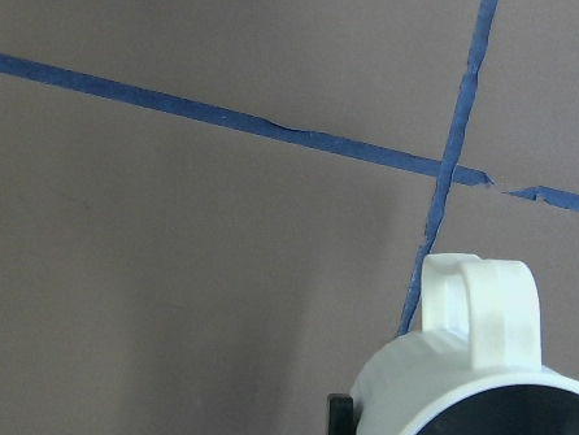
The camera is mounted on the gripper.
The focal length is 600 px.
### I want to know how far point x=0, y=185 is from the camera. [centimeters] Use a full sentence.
The estimated depth of point x=0, y=185 from the camera is 34.1 centimeters.

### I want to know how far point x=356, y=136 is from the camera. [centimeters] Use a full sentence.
The estimated depth of point x=356, y=136 from the camera is 34.9 centimeters.

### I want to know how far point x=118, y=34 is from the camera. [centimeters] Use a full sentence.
The estimated depth of point x=118, y=34 from the camera is 33.4 centimeters.

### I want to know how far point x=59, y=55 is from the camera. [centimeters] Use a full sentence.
The estimated depth of point x=59, y=55 from the camera is 33.3 centimeters.

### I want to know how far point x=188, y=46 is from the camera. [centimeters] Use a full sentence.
The estimated depth of point x=188, y=46 from the camera is 33.6 centimeters.

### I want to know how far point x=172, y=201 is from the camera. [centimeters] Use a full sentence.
The estimated depth of point x=172, y=201 from the camera is 34.8 centimeters.

